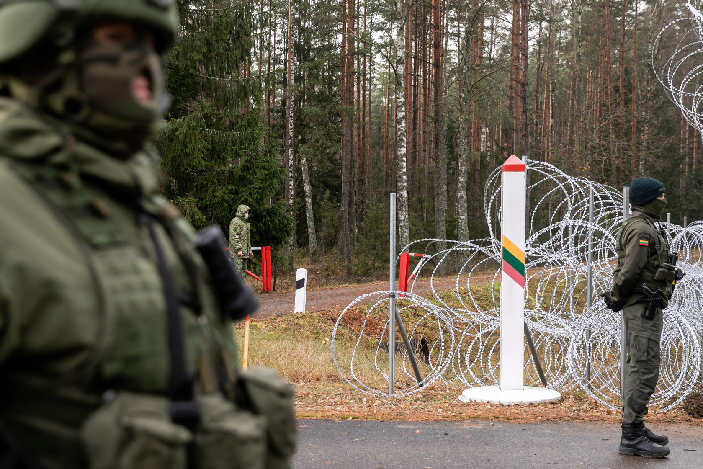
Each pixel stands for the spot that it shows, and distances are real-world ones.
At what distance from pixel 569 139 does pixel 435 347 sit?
3491 cm

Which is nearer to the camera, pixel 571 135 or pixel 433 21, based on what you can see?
pixel 433 21

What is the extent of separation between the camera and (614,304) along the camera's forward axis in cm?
608

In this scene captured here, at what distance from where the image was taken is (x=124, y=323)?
1.37 meters

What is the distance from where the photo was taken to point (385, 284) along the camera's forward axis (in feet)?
65.5

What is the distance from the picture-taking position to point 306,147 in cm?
3098

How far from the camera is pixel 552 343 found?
37.5 feet

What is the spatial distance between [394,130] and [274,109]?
13.3m

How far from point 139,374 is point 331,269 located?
24.2 meters

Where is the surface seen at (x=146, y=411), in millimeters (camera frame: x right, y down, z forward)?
(-389, 334, 1349)

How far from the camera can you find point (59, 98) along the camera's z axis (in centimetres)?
145

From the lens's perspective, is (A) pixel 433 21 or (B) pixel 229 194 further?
(A) pixel 433 21

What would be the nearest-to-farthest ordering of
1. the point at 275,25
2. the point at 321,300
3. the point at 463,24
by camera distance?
the point at 321,300
the point at 275,25
the point at 463,24

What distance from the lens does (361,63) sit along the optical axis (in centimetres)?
4133

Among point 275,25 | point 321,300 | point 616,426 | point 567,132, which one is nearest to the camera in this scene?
point 616,426

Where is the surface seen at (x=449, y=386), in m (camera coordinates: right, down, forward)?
(1.23, 1.91, 9.03)

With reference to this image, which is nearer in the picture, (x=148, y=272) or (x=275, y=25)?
(x=148, y=272)

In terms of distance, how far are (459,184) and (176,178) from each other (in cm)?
1356

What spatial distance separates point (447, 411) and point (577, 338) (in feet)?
4.93

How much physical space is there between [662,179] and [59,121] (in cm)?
4161

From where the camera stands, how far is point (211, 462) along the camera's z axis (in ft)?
4.74

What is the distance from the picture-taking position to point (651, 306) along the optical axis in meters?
5.84

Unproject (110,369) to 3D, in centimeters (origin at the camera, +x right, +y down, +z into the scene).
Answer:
(-46, 26, 136)
